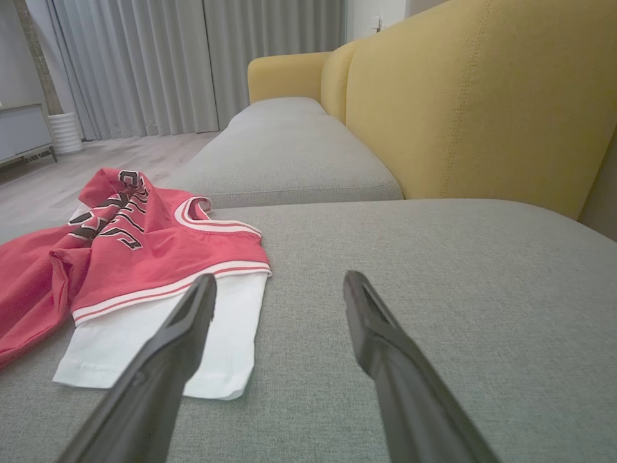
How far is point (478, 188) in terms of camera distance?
625 millimetres

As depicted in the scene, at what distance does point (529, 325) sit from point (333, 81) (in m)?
1.91

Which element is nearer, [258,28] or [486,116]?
[486,116]

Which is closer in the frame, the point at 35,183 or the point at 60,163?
the point at 35,183

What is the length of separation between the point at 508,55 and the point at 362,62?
32.38 inches

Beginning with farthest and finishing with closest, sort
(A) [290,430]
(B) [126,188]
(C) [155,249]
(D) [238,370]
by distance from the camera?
(B) [126,188] > (C) [155,249] > (D) [238,370] > (A) [290,430]

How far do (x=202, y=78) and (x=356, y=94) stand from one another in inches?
111.17

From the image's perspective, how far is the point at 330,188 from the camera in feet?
2.25

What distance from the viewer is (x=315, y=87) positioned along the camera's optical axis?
277.3 centimetres

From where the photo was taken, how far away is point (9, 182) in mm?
2175

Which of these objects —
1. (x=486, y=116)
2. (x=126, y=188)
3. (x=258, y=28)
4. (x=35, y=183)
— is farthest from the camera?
(x=258, y=28)

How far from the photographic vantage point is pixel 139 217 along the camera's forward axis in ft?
1.16

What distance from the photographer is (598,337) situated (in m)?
0.24

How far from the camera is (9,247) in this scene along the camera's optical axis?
0.28 meters

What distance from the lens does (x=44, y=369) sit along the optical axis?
196 millimetres

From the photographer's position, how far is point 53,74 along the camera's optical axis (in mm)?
3026

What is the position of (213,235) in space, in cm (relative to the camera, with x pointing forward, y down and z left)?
(33.8, 0.4, 10.4)

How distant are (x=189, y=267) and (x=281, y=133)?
0.88 m

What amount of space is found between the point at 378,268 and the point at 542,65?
0.48 meters

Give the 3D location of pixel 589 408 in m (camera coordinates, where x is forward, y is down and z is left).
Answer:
(0.189, 0.105, -0.167)

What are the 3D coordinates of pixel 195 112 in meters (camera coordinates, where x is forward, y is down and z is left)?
(3.679, -1.388, 1.322)

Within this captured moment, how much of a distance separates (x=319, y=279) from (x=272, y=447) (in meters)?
0.15

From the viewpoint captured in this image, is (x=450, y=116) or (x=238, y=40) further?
(x=238, y=40)
